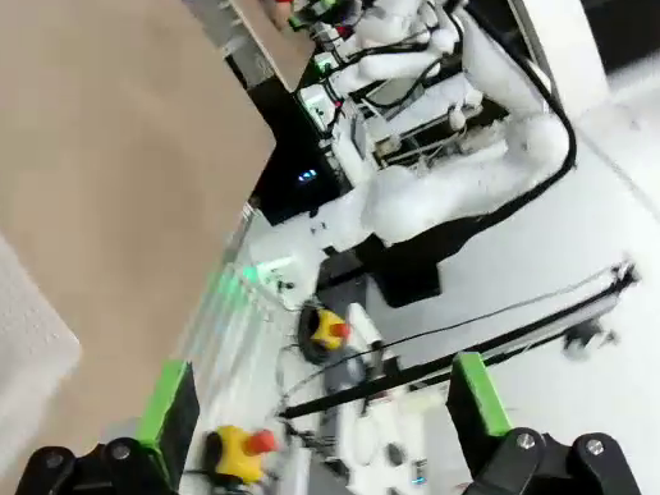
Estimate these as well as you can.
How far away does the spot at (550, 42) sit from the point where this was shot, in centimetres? ~394.6 cm.
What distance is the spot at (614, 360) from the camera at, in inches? ~95.9 in.
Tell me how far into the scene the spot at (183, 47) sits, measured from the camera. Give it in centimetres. ~82.9 cm.
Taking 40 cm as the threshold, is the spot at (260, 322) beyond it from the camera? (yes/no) Yes.
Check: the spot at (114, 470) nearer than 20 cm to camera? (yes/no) Yes.
